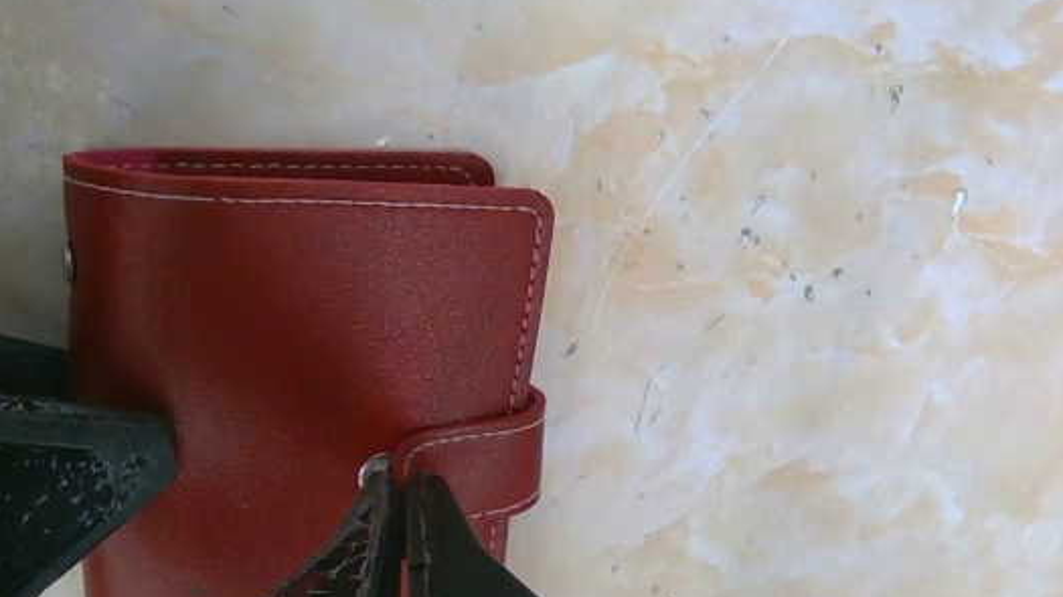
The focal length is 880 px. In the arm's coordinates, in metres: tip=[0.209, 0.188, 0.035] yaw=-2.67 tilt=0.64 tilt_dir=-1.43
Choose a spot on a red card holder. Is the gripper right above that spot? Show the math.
Red card holder: pixel (304, 292)
Where the gripper would land: (383, 441)
Offset right in the image ≈ -0.016 m
Offset up in the image ≈ 0.034 m
Image right, in the arm's axes = (cos(yaw), sin(yaw)) = (cos(-2.67), sin(-2.67)) = (-0.891, -0.454)
Image up, in the arm's axes = (-sin(yaw), cos(yaw)) = (0.454, -0.891)
Move = offset right × image right + offset up × image up = -0.016 × (-0.891, -0.454) + 0.034 × (0.454, -0.891) = (0.030, -0.023) m
Goal = tip + move = (0.209, 0.188) + (0.030, -0.023) = (0.239, 0.165) m
Length of the move = √(0.030² + (-0.023)²) = 0.038 m
Lined up (within 0.02 m)? 0.038 ≥ 0.02, so no
